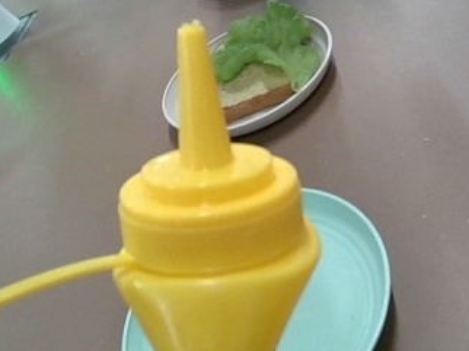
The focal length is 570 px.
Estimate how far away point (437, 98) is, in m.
0.503
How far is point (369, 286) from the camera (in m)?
0.377
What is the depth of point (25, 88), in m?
0.874
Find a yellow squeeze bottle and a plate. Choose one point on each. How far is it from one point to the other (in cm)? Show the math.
Yellow squeeze bottle: pixel (222, 246), depth: about 10.7 cm
Plate: pixel (338, 319), depth: about 37.2 cm
Offset in the image plane: about 10.1 cm
Depth offset = 37.2 - 10.7 = 26.5 cm
Distance = sqrt(offset in the image plane^2 + depth offset^2) = sqrt(10.1^2 + 26.5^2) = 28.4 cm
